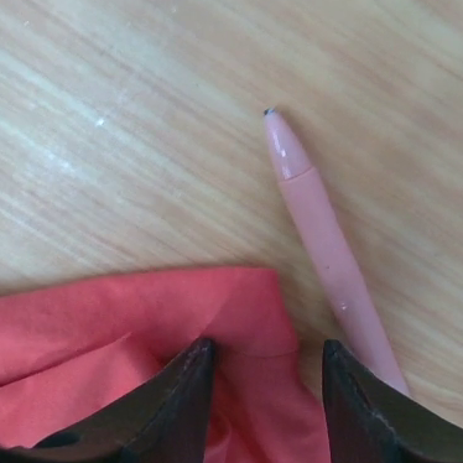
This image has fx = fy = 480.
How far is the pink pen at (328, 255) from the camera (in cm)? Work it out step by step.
Real span ~ 1.1 cm
Opposite edges: (313, 262), (348, 247)
Apparent span = sqrt((348 - 313)**2 + (262 - 247)**2) = 38 px
Depth = focal length * real span / apparent span = 480 * 1.1 / 38 = 13.9 cm
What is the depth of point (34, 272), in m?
0.145
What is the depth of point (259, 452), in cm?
15.8
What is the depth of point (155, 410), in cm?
9.0
